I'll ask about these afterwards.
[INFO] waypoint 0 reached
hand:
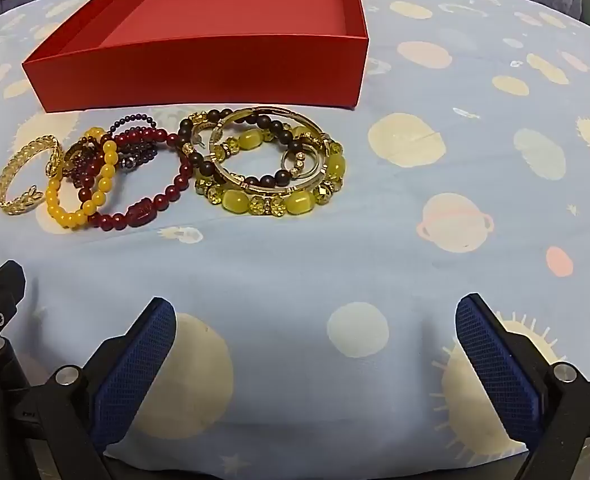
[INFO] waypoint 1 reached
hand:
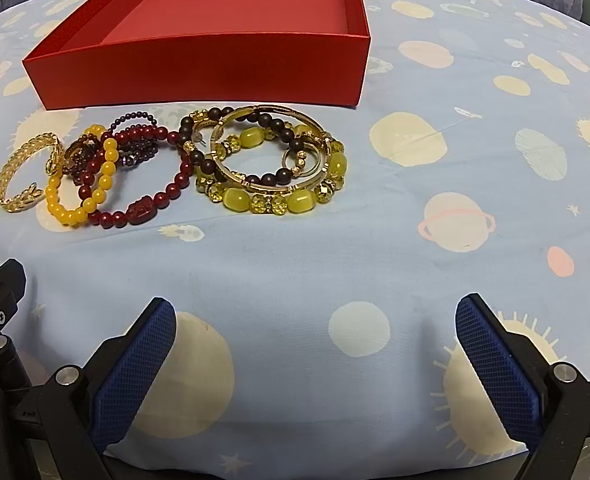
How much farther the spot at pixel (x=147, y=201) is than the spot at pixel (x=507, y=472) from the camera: 6.0 centimeters.
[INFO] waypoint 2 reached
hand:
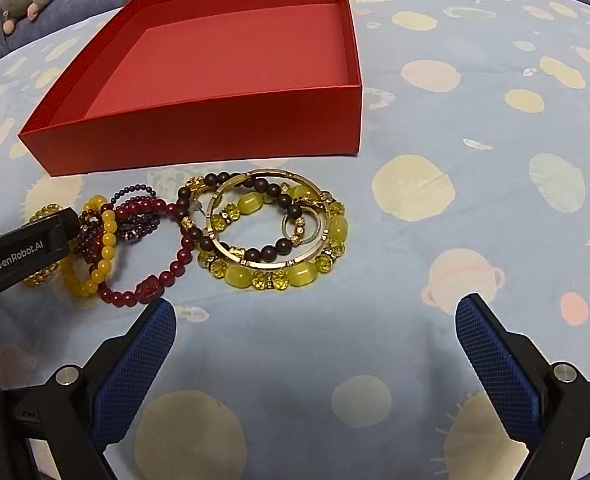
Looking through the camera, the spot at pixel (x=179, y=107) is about 17.1 centimeters away.
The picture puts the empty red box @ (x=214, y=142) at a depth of 19.4 centimeters.
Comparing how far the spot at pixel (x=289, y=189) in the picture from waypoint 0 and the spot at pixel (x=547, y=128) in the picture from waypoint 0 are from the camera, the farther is the spot at pixel (x=547, y=128) in the picture from waypoint 0.
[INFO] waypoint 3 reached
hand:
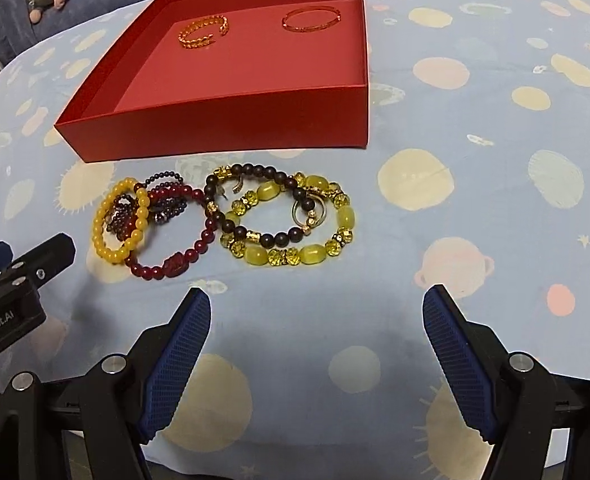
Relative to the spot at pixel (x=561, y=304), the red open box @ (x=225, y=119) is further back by 5.8 centimeters.
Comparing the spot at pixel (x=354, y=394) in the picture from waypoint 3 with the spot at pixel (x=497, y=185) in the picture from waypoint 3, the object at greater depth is the spot at pixel (x=497, y=185) in the picture from waypoint 3.
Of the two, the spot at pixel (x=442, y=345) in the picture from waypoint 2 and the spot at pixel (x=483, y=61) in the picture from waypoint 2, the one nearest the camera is the spot at pixel (x=442, y=345) in the picture from waypoint 2.
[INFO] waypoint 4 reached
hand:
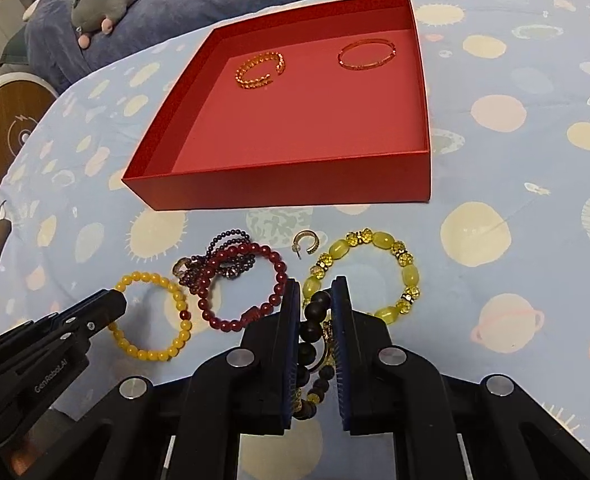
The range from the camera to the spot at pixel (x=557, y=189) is 18.9 centimeters.
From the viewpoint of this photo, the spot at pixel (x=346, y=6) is 31.5 centimeters away.
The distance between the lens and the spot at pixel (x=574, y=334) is 14.7 centimeters.
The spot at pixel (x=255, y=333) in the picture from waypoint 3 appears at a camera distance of 17.3 centimeters.
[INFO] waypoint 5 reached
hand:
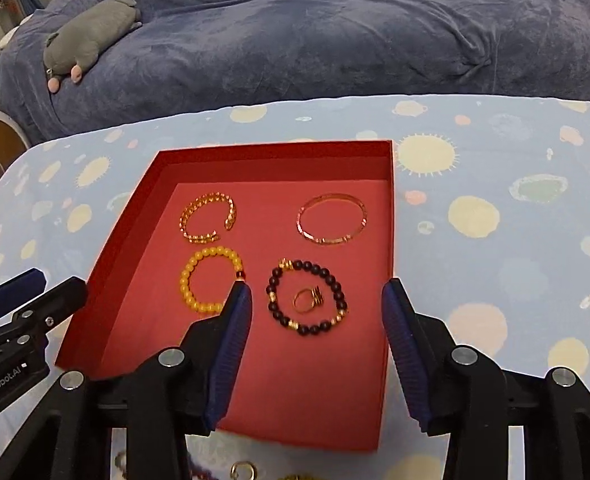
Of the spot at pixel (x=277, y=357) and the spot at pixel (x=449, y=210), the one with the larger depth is the spot at pixel (x=449, y=210).
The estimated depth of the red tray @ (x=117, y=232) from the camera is 29.2 centimeters.
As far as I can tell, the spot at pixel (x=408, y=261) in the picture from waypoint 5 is 26.7 centimeters from the camera.
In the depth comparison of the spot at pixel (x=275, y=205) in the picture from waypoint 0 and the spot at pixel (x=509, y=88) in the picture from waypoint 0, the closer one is the spot at pixel (x=275, y=205) in the picture from waypoint 0.
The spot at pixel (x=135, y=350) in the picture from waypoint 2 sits 8.9 centimeters from the camera.
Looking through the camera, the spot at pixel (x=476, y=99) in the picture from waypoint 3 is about 22.4 centimeters away.
